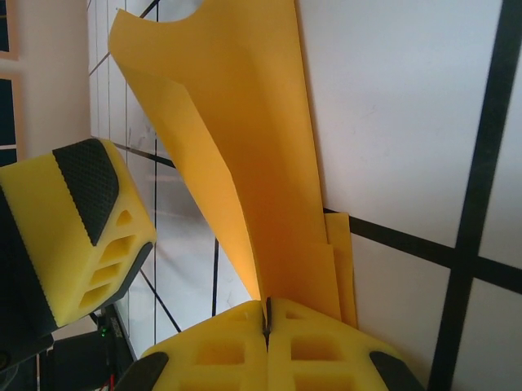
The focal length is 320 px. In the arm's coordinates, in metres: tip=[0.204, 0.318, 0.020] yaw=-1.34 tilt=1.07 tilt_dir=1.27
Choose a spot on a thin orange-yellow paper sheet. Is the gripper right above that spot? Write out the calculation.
Thin orange-yellow paper sheet: at (214, 76)
Where the gripper would land: (296, 310)
Gap right in the image ≈ -0.030 m
Gap up in the image ≈ 0.079 m
Image right, in the arm's axes = (cos(yaw), sin(yaw)) = (cos(-1.34), sin(-1.34)) = (0.229, -0.973)
Image up, in the arm's axes = (-sin(yaw), cos(yaw)) = (0.973, 0.229)
Move = gap right × image right + gap up × image up = -0.030 × (0.229, -0.973) + 0.079 × (0.973, 0.229) = (0.070, 0.047) m
Target = tip + move = (0.204, 0.318) + (0.070, 0.047) = (0.274, 0.365) m
Distance to move = √(0.070² + 0.047²) = 0.084 m
Lined up (within 0.02 m)? 0.084 ≥ 0.02, so no
